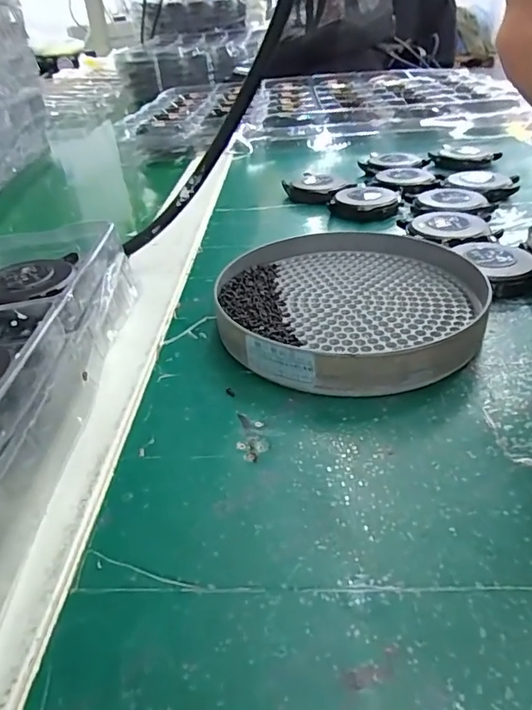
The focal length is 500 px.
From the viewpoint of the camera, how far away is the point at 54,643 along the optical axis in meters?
0.113

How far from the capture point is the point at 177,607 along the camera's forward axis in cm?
11.9

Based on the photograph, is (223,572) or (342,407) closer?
(223,572)

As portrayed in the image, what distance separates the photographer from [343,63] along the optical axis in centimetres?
74.3

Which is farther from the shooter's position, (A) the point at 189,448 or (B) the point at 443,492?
(A) the point at 189,448

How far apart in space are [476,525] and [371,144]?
0.461m

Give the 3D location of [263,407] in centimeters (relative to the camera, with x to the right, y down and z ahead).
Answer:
(-0.1, 1.9, 17.8)

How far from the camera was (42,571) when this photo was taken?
0.128 meters

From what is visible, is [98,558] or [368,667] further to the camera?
[98,558]

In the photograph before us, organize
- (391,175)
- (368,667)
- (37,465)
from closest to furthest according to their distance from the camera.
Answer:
(368,667), (37,465), (391,175)

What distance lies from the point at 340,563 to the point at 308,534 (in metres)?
0.012

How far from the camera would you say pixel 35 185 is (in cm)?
60.4

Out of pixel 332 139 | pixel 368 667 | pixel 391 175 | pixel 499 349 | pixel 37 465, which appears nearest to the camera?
pixel 368 667

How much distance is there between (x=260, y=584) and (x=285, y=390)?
77 millimetres

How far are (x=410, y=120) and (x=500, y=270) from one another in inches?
13.57

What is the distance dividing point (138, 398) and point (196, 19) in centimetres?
163.5

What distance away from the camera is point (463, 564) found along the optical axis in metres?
0.124

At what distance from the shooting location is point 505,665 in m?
0.104

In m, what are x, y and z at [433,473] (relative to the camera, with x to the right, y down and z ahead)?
(0.050, 0.035, 0.149)

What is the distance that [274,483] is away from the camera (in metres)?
0.149

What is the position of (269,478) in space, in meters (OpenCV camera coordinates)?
(0.001, 0.037, 0.151)

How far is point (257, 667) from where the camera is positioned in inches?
4.22
